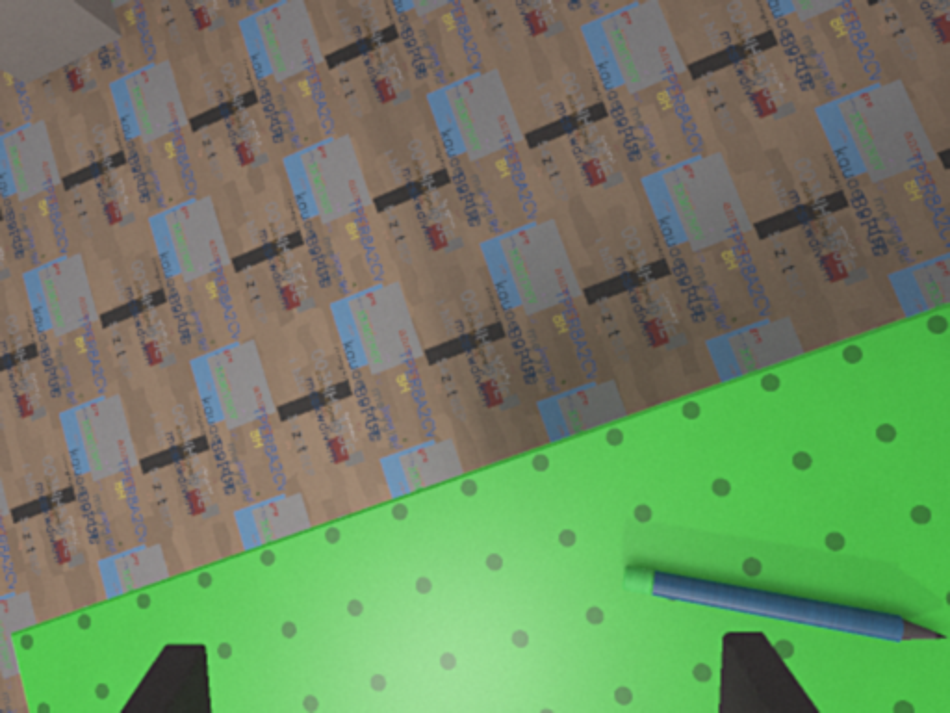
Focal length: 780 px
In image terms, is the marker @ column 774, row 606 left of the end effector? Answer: no
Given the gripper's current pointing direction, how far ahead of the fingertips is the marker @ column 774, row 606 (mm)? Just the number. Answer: 204
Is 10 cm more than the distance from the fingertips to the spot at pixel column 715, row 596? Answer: no
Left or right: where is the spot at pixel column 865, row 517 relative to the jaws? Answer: right
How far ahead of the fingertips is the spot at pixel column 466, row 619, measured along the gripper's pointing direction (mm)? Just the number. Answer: 240
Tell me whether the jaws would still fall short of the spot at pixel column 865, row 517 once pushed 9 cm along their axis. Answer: yes
